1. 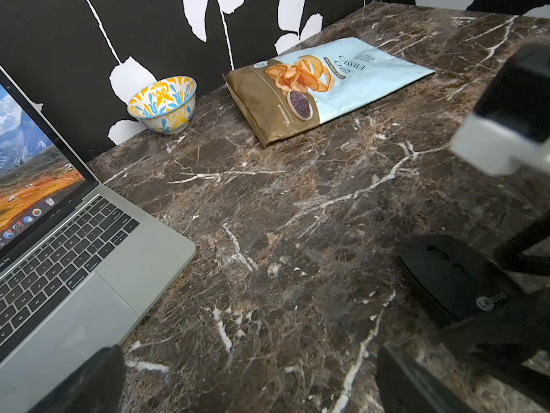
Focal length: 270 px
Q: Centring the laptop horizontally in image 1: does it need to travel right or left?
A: right
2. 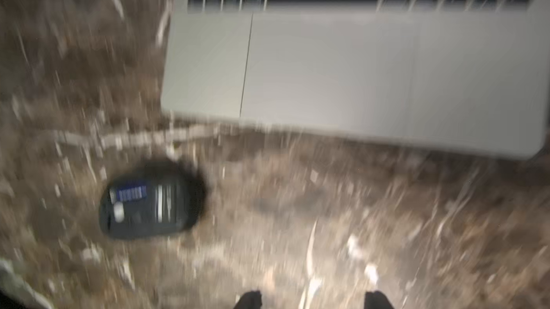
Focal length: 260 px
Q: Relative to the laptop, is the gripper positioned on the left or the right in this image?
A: left
